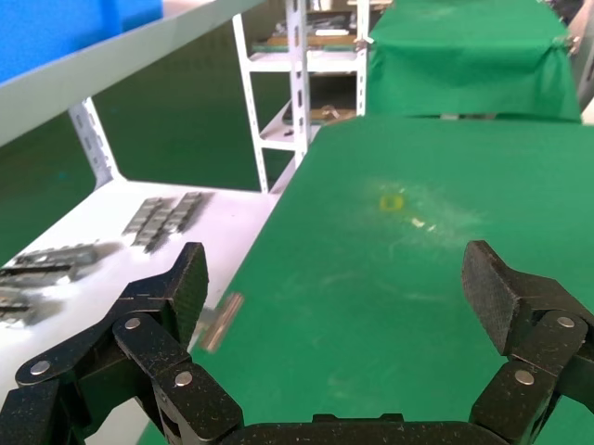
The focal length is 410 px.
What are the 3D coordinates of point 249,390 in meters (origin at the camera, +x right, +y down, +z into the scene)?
(-0.042, 0.149, 0.355)

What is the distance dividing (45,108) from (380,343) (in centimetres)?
32.5

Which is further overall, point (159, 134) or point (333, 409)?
point (159, 134)

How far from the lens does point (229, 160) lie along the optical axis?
93.47 inches

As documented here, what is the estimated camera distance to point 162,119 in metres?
2.929

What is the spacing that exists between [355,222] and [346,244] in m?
0.044

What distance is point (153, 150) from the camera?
100.46 inches

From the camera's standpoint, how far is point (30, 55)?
0.226 m

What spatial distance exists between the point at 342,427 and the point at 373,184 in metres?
0.551

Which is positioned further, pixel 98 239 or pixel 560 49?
pixel 560 49

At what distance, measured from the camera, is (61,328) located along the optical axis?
568 millimetres

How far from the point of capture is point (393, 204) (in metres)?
0.560

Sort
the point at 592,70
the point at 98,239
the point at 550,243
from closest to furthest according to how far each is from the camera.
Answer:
the point at 550,243, the point at 98,239, the point at 592,70

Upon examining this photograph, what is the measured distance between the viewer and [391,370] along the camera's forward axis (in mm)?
360

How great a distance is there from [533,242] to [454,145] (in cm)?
25.7

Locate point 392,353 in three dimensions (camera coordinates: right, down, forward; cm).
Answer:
(8.9, 12.3, 37.4)

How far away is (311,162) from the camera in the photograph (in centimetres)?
66.7

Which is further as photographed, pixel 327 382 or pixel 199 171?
pixel 199 171

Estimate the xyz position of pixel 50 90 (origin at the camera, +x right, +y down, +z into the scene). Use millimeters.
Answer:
(-135, -73, 224)

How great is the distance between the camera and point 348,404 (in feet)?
1.109

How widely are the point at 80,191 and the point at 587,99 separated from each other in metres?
2.592

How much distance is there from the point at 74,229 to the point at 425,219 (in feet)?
2.093

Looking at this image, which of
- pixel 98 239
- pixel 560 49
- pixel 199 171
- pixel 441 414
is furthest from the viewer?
pixel 199 171
